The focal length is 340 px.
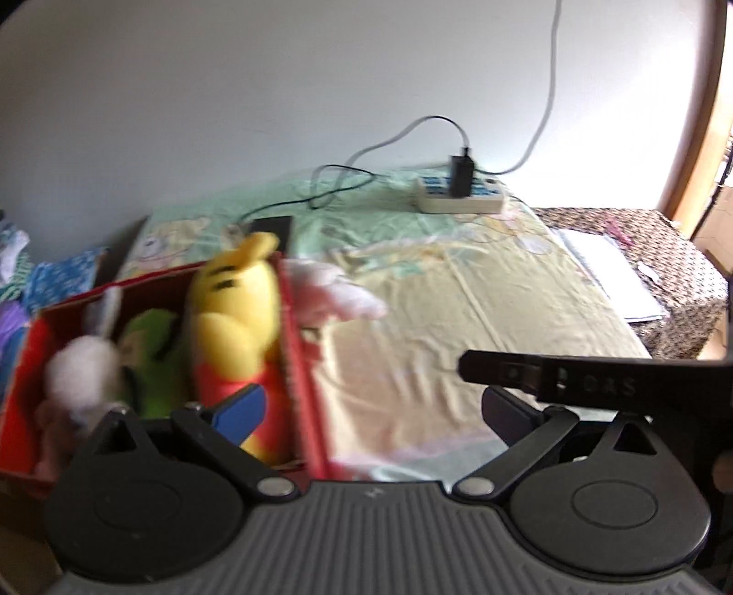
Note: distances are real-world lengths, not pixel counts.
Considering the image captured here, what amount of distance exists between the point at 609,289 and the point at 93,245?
3.868ft

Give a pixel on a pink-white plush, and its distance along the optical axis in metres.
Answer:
[335,292], 0.331 metres

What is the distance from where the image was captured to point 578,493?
51mm

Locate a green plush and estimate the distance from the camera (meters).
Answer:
[147, 348], 0.214 meters

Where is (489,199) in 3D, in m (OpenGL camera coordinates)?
(0.196, 0.183, -0.556)

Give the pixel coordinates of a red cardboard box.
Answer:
[300, 366]

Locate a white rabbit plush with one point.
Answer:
(80,371)

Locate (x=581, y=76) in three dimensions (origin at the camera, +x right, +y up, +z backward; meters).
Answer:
(0.496, 0.556, -0.583)

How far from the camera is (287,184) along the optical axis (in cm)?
64.7

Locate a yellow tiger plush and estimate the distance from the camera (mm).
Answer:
[234,315], 199 mm

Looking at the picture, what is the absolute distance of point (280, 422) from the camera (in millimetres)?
186

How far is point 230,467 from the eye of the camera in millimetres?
65

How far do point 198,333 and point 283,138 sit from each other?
53.2cm

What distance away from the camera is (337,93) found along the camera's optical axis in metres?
0.549

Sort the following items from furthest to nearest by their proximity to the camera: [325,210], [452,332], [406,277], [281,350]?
[325,210]
[406,277]
[452,332]
[281,350]

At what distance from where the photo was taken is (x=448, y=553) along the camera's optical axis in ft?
0.138

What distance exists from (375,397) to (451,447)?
90mm

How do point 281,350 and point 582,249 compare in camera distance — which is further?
point 582,249

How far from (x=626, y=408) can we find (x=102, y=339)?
325mm

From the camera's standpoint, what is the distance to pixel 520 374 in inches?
5.84

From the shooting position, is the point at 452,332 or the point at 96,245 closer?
the point at 452,332

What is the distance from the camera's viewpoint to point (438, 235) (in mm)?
526
